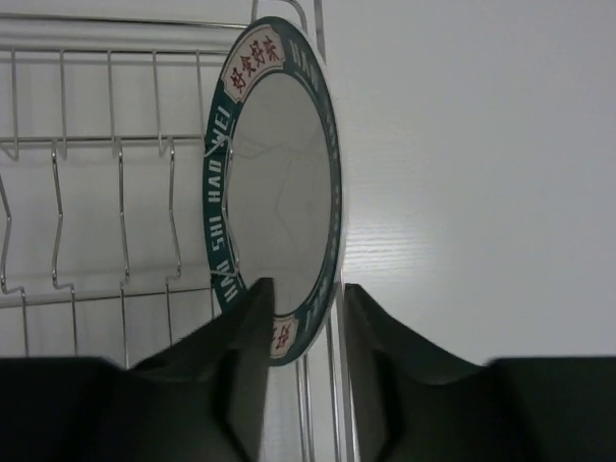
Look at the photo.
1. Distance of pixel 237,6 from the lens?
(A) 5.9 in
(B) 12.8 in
(B) 12.8 in
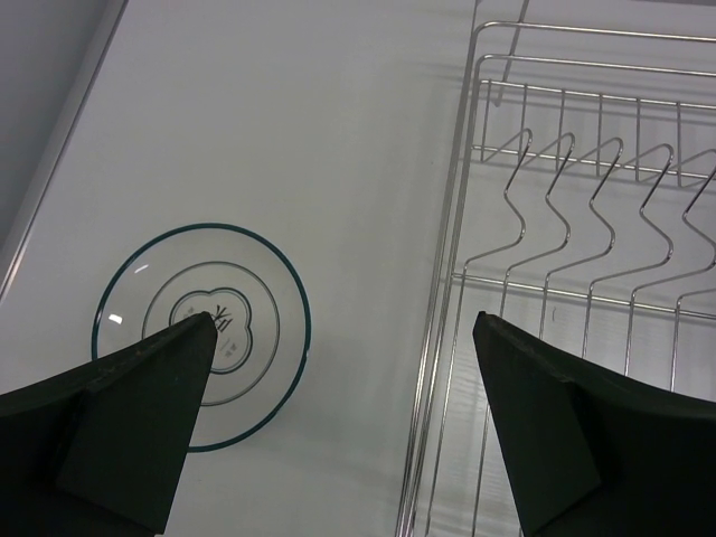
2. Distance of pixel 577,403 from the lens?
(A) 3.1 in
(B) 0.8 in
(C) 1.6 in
(A) 3.1 in
